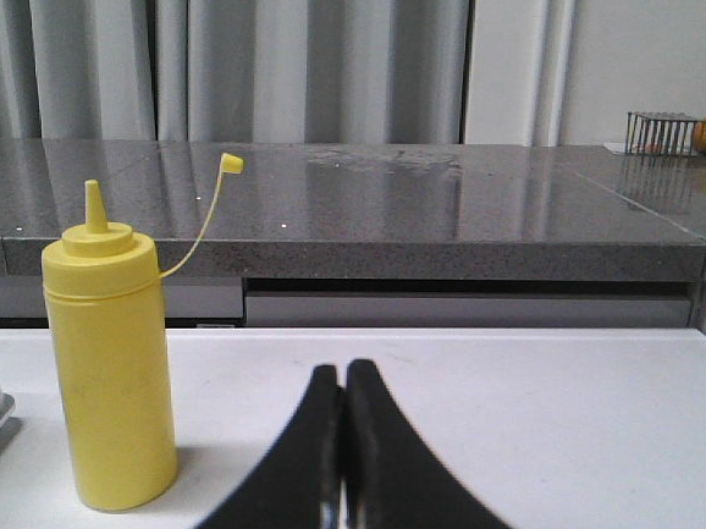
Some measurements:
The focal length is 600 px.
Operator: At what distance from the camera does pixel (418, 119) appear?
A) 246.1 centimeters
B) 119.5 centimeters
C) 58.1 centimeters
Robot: B
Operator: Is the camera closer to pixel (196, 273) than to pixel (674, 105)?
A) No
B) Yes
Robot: B
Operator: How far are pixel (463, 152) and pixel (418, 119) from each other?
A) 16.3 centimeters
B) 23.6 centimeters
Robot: A
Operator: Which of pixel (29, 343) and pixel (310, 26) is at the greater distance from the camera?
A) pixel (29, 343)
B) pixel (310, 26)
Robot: B
